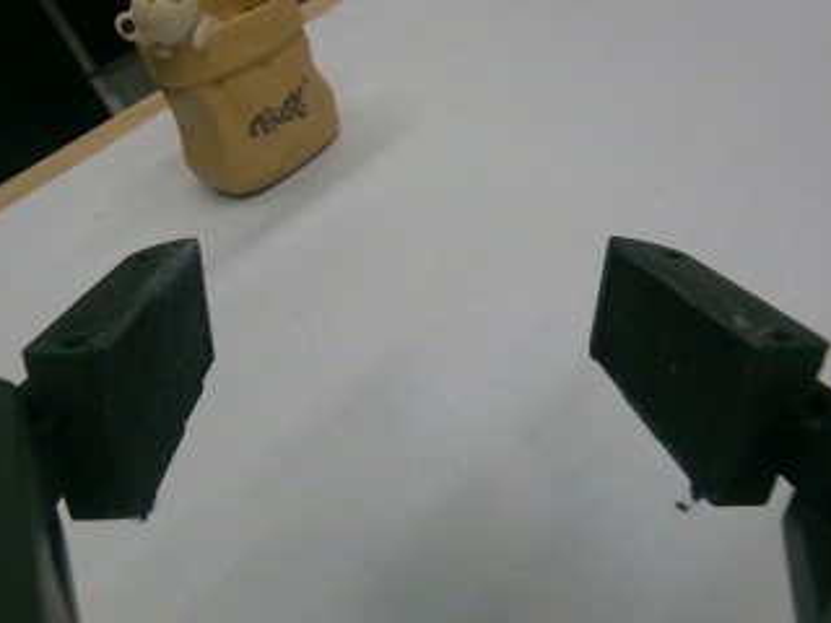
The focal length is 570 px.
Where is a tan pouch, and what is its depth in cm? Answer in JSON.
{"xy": [245, 89], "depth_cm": 25.8}
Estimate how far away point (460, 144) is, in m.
0.27
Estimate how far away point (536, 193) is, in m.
0.23
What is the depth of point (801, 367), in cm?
7.3
